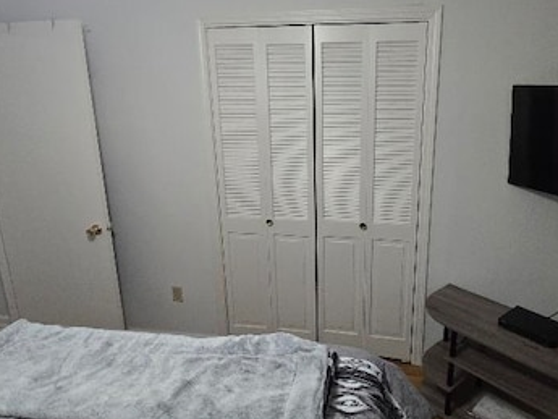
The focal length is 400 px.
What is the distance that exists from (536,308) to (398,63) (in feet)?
5.05

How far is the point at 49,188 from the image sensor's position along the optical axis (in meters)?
2.68

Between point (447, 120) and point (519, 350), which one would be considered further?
point (447, 120)

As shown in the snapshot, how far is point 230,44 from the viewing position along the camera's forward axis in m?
2.25

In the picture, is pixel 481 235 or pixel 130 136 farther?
pixel 130 136

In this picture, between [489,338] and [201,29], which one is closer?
[489,338]

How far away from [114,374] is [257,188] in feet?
4.20

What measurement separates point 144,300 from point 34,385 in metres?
1.46

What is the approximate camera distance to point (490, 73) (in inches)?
75.0

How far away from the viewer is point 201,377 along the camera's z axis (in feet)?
4.51

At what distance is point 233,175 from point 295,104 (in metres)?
0.57

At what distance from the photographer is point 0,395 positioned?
4.52 feet

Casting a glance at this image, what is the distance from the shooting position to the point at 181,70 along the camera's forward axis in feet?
7.77

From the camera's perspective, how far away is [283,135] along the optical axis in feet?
7.53

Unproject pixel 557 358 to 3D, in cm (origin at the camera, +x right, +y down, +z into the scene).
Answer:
(116, 62, 157)

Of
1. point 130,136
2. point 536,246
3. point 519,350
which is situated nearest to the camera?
point 519,350

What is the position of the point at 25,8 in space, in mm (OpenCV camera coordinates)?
(-1458, -1178, 2529)

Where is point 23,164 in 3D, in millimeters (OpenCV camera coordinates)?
(-1535, -284, 2682)

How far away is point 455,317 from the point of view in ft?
6.31

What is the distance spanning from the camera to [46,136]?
2598 mm

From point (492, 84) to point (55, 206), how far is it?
264 cm

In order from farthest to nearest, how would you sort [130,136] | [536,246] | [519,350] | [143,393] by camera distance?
[130,136] > [536,246] > [519,350] > [143,393]

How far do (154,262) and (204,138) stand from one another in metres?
0.91
